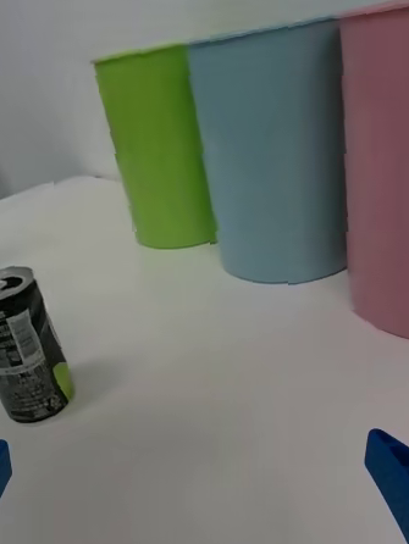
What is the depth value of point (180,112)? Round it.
53 centimeters

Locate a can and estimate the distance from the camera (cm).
(16,344), 31 centimeters

